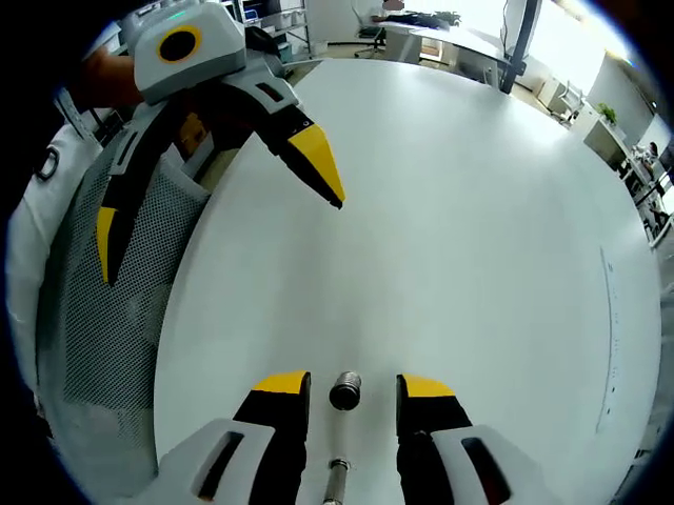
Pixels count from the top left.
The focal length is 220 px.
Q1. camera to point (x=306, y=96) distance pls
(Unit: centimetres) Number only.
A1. 29.1

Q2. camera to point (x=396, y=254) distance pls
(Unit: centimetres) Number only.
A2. 18.5

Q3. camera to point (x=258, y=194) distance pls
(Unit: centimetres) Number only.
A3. 21.5

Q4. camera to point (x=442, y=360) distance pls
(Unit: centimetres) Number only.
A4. 15.4

